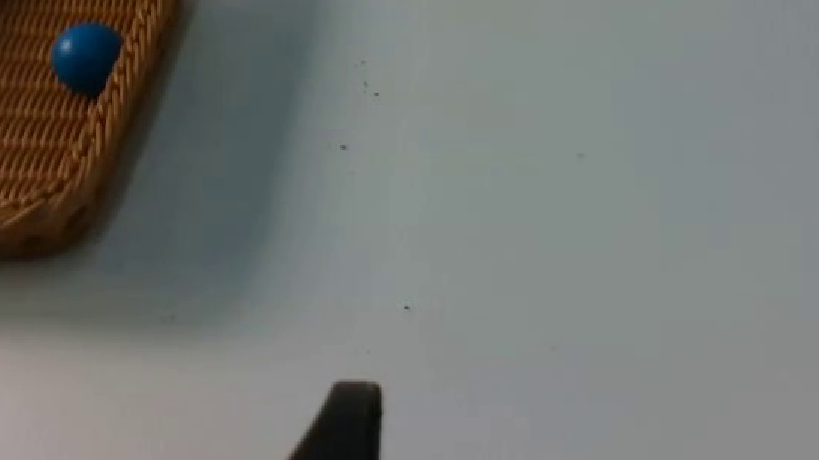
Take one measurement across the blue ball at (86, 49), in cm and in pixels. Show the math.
Real size ≈ 4.1 cm
Edges: (69, 87), (98, 23)
Size in pixels = √((98 - 69)² + (87 - 23)²) = 70 px
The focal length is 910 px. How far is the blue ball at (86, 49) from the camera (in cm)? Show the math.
Depth = focal length · real size / size in pixels = 910 · 4.1 / 70 = 53.3 cm
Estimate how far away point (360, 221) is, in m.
0.50
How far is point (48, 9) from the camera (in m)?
0.61
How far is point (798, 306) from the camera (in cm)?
45.1
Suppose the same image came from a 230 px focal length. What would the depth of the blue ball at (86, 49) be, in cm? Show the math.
Depth = focal length · real size / size in pixels = 230 · 4.1 / 70 = 13.5 cm
